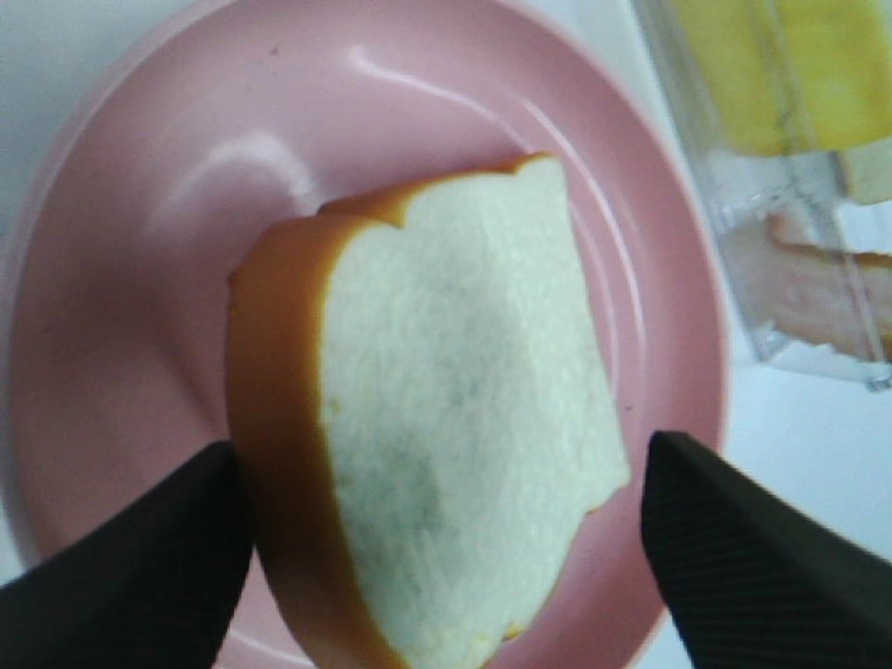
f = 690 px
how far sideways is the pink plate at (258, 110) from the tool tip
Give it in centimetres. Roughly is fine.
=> 4 centimetres left
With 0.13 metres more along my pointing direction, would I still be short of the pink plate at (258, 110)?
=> Nope
